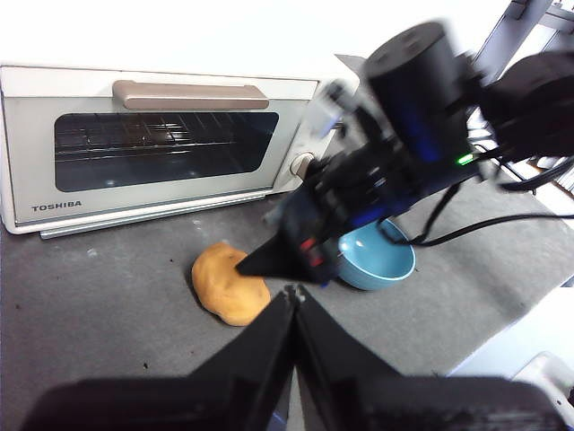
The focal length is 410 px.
If this photo were flipped vertically, would the shut cream oven at x=162, y=145 appear on the right or left side of the gripper?
Answer: left
Which is nearer to bumping into the top border of the picture: the shut cream oven at x=162, y=145 or the golden-brown potato at x=229, y=283?
Answer: the shut cream oven
